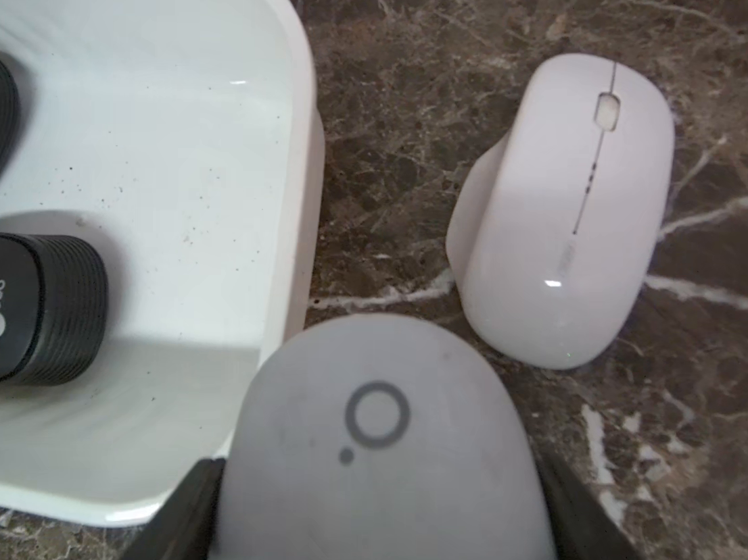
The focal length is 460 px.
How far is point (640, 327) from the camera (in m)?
0.174
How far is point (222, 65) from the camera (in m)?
0.201
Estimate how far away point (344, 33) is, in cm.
20.7
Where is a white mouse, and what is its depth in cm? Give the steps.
Location: (559, 207)
Opposite edges: (510, 356), (611, 61)
Size in the image = √((611 − 510)² + (356 − 61)²) = 312 px
True size ≈ 10.9 cm
Distance = focal length × true size ÷ size in the image = 460 × 10.9 ÷ 312 = 16.1 cm
